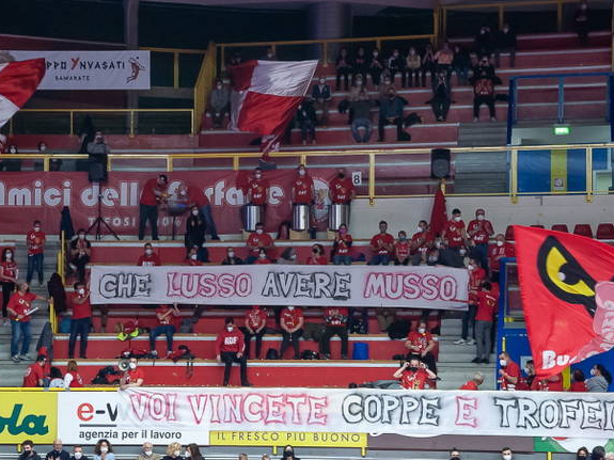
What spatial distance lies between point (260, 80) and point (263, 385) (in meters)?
8.36

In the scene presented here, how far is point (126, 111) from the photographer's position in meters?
39.0

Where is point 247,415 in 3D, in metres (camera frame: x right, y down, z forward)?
(-1.06, 3.30, 24.57)

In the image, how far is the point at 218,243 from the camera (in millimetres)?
31631

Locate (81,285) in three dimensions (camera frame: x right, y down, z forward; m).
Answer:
(-4.76, 1.17, 29.20)

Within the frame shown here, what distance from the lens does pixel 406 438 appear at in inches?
953

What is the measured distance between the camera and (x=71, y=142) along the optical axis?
38.5m

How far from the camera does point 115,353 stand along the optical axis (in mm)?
29355

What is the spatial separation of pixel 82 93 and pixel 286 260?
1354 cm

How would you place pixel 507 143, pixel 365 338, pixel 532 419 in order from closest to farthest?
pixel 532 419 < pixel 365 338 < pixel 507 143

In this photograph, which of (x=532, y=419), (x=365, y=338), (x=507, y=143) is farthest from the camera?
(x=507, y=143)

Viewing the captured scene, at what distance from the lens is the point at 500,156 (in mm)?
32394

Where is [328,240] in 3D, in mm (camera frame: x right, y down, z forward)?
(485, 243, 31405)

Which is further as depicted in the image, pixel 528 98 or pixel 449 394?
pixel 528 98

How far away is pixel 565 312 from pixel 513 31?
697 inches

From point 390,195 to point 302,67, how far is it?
3807 mm

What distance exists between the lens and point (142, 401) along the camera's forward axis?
2480 cm

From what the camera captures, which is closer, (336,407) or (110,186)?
(336,407)

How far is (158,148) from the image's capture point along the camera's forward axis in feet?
126

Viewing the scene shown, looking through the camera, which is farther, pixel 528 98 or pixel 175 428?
pixel 528 98

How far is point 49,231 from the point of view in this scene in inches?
1283

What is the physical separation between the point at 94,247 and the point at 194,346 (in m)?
3.90

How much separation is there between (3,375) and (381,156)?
1107 cm
